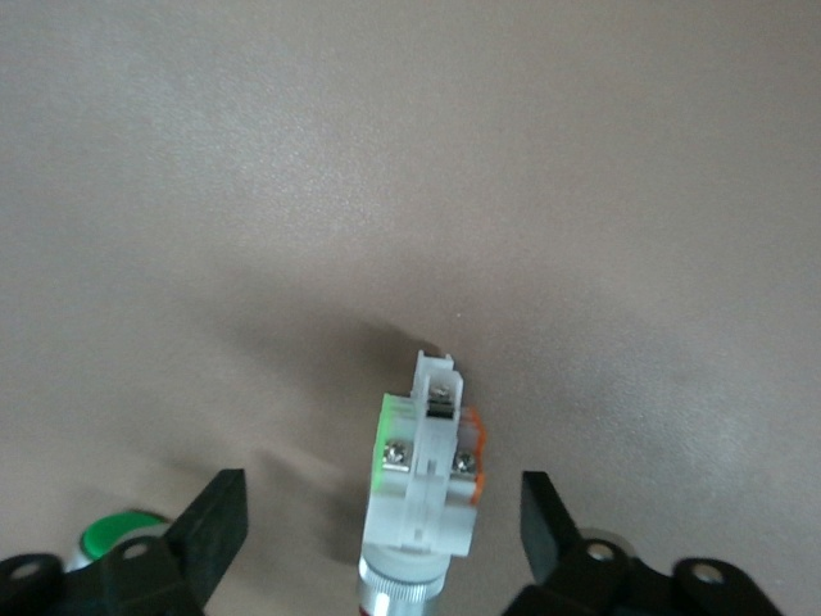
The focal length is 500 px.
left or right for the red button located at x=423, y=467
right

